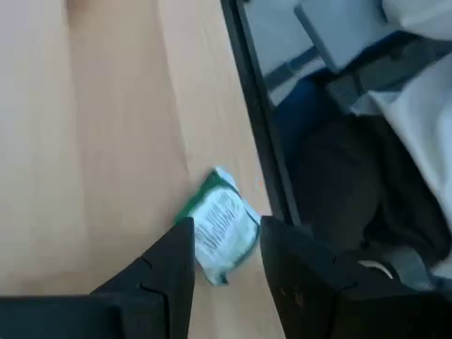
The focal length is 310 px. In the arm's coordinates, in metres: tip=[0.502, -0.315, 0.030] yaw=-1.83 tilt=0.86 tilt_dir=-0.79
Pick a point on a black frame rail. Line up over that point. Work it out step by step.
Black frame rail: at (256, 122)
Going straight down, the gripper lands at: (225, 225)
Offset right in the picture ≈ 0.018 m
Offset up in the picture ≈ 0.047 m
Picture right, in the arm's axes = (cos(yaw), sin(yaw)) = (cos(-1.83), sin(-1.83)) = (-0.256, -0.967)
Picture up, in the arm's axes = (-sin(yaw), cos(yaw)) = (0.967, -0.256)
Move = offset right × picture right + offset up × picture up = 0.018 × (-0.256, -0.967) + 0.047 × (0.967, -0.256) = (0.041, -0.029) m
Target = tip + move = (0.502, -0.315) + (0.041, -0.029) = (0.543, -0.344) m
Length of the move = √(0.041² + (-0.029)²) = 0.050 m
Already lined up (within 0.02 m)? 0.050 ≥ 0.02, so no
